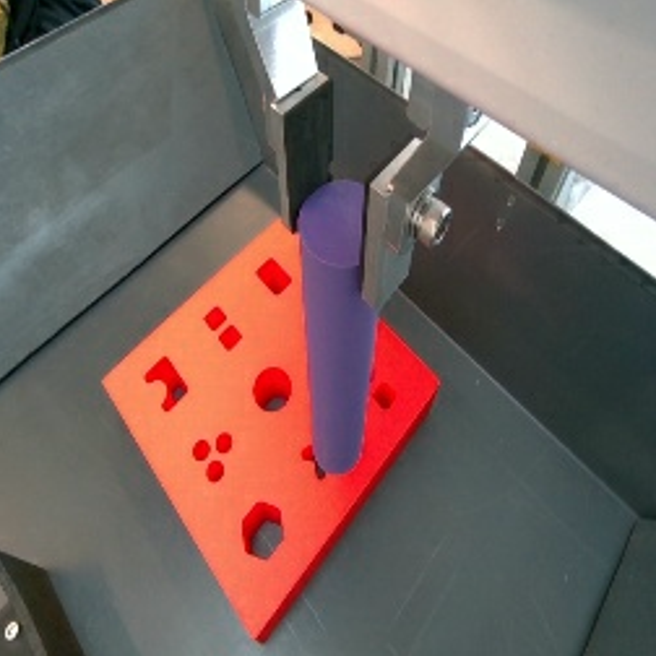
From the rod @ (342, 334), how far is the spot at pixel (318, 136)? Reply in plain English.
roughly 2.3 inches
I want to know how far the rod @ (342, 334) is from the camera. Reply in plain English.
I'd say 6.6 inches.
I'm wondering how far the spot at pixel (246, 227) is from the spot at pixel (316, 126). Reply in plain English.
15.8 inches or so.
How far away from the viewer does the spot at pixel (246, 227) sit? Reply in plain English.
It's roughly 20.7 inches from the lens.
